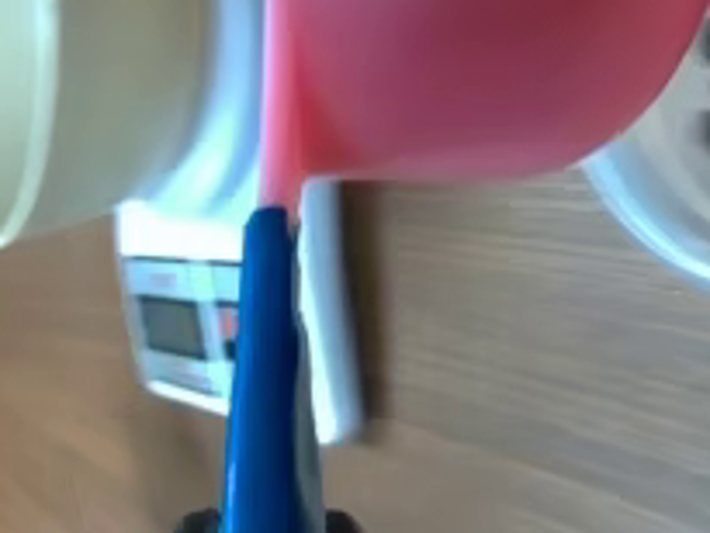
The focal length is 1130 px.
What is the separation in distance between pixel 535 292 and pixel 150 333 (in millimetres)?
218

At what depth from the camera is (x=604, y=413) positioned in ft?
0.97

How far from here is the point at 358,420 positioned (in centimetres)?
38.2

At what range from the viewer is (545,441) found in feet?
1.03

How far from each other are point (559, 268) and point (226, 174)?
0.13 meters

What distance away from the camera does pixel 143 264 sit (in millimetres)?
473

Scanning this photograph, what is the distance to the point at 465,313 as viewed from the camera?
1.106 feet

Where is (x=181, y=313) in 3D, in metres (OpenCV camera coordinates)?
(-0.070, 0.018, 0.454)

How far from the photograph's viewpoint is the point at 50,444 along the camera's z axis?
26.55 inches

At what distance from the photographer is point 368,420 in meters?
0.39

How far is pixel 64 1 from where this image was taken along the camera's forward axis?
1.026ft

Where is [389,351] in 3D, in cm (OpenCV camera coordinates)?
(1.1, 2.7, 37.1)

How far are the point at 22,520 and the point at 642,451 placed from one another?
1.794 feet

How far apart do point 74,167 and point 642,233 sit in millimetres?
212

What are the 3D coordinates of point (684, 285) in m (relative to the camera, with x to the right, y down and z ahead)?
(0.077, 0.004, 0.271)

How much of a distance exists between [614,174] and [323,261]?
0.633ft

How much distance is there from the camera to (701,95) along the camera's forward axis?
0.19m
